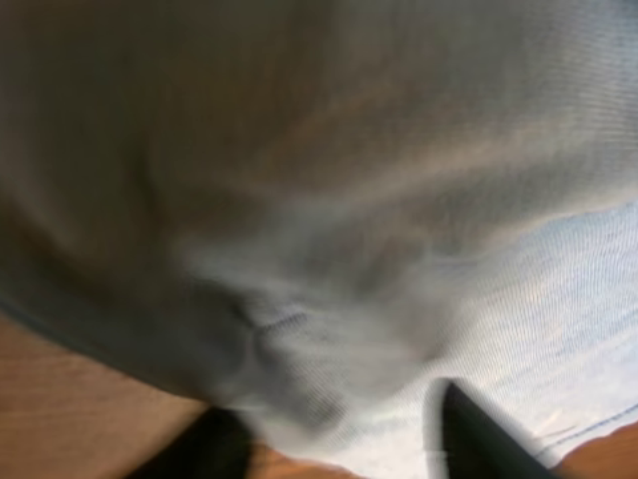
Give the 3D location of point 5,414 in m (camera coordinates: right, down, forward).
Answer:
(-0.061, 0.034, 0.088)

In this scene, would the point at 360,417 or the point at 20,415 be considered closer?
the point at 20,415

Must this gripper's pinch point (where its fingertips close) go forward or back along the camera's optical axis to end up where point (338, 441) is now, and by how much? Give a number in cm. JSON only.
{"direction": "forward", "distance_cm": 3.1}

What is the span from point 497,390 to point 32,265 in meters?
0.117

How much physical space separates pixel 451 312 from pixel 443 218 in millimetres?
28

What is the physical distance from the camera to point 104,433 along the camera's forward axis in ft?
0.324

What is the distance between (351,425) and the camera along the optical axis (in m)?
0.120

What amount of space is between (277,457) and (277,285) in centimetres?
6.9

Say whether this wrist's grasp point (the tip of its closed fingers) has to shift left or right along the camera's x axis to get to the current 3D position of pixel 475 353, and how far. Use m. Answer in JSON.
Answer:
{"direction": "right", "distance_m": 0.034}

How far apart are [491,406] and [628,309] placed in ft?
0.159

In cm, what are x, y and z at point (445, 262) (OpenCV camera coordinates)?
(2.5, 0.5, 8.5)

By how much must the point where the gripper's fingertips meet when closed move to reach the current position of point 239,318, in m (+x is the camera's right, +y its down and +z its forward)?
(-0.021, -0.019, -0.009)

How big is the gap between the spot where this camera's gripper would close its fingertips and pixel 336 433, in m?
0.034

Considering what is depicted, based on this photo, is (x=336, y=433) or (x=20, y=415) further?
(x=336, y=433)

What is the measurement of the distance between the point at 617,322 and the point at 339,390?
0.077 m

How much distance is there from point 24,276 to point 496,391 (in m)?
0.118

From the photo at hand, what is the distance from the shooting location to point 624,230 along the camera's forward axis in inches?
3.44

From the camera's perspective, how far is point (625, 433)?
182 millimetres

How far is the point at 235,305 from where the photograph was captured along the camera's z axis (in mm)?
83

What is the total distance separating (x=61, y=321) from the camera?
0.077m

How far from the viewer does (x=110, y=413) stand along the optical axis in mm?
95

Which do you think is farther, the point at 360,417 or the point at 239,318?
the point at 360,417

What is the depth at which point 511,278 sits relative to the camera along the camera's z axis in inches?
3.60

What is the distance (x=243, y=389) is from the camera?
0.087 meters

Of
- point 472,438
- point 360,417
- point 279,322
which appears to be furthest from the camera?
point 360,417

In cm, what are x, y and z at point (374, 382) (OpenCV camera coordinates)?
(1.4, 3.6, 10.8)

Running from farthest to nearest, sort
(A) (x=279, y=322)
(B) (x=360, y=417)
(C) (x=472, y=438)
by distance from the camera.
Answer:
1. (B) (x=360, y=417)
2. (A) (x=279, y=322)
3. (C) (x=472, y=438)
